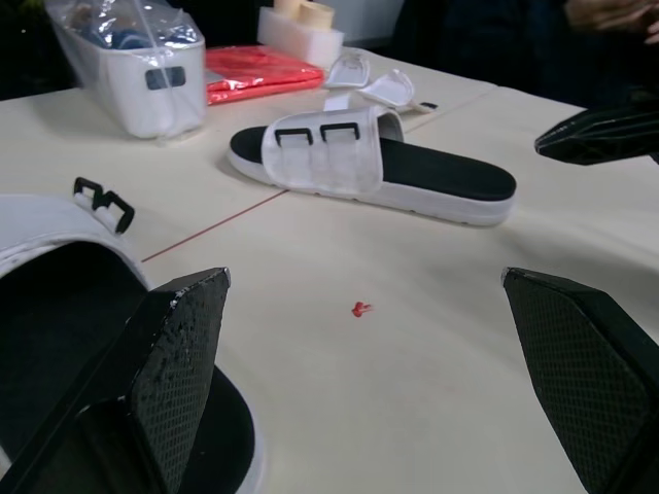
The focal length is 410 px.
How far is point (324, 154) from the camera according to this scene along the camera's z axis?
1.095 feet

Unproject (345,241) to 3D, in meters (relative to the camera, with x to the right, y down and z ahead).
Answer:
(0.011, -0.005, 0.303)

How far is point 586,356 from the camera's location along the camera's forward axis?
6.9 centimetres

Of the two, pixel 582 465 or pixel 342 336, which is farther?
pixel 342 336

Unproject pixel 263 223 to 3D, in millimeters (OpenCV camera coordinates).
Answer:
(-52, -19, 314)

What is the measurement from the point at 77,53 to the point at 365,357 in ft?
1.502

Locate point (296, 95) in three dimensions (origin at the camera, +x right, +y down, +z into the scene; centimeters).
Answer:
(-4.9, -21.7, 57.2)

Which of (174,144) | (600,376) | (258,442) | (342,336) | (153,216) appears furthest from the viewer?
(174,144)

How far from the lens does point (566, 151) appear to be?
235 mm

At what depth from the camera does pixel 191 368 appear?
0.245 feet

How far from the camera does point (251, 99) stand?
54.3cm

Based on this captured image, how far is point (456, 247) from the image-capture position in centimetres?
30.9

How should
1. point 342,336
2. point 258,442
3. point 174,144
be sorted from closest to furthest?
point 258,442, point 342,336, point 174,144

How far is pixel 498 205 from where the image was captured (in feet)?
1.079

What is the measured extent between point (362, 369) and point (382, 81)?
39.4cm

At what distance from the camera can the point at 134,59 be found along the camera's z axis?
1.207 feet

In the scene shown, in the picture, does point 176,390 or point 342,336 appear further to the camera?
point 342,336

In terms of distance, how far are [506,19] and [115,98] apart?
2.688ft

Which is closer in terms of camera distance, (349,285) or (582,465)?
(582,465)

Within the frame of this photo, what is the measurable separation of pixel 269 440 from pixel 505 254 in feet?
0.727

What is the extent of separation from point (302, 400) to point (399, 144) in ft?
0.873

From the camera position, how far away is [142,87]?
1.225ft

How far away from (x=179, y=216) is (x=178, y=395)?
268mm
